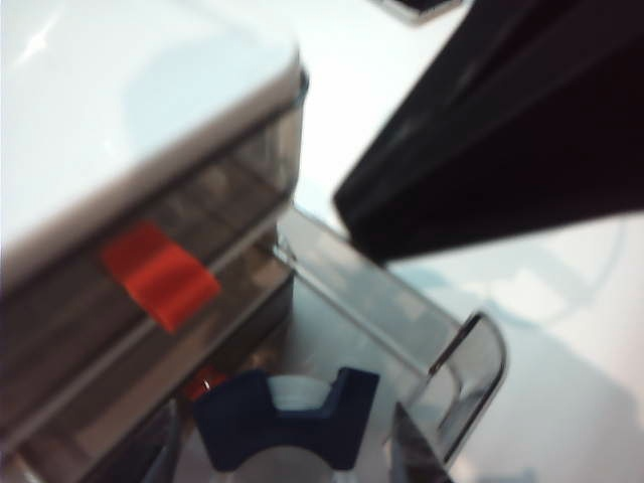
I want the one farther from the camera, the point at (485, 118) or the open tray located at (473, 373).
The open tray located at (473, 373).
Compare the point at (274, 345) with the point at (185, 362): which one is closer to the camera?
The point at (185, 362).
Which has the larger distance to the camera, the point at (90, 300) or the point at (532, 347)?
The point at (532, 347).
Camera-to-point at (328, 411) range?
10.1 cm.
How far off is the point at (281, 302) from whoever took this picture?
21.4 cm.
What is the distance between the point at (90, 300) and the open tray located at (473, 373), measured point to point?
18.7 cm.
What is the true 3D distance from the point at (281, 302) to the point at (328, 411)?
11.6 cm.
